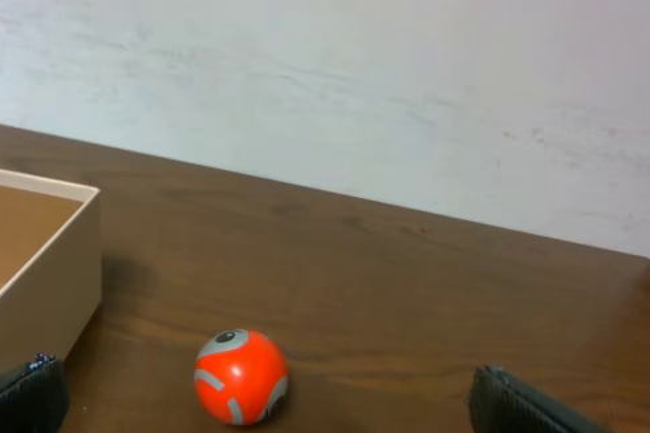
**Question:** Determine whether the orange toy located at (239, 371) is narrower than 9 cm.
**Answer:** yes

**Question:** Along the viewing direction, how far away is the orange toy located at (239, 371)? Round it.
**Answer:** 0.25 m

